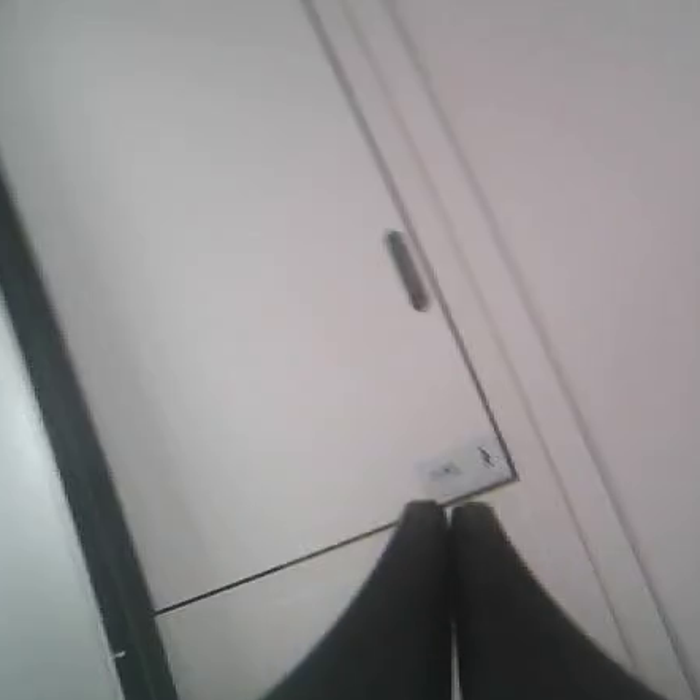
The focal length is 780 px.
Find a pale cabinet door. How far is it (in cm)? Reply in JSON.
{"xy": [249, 317], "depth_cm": 138.6}
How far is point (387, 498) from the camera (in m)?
1.289
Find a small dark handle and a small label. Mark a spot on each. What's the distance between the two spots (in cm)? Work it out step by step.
Small dark handle: pixel (403, 270), depth ≈ 132.0 cm
Small label: pixel (455, 467), depth ≈ 126.6 cm
Difference in the image plane ≈ 33.8 cm
Depth difference = 132.0 − 126.6 = 5.4 cm
Total distance = √(difference in the image plane² + depth difference²) = √(33.8² + 5.4²) = 34.2 cm
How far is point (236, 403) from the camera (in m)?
1.375
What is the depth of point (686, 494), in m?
1.173
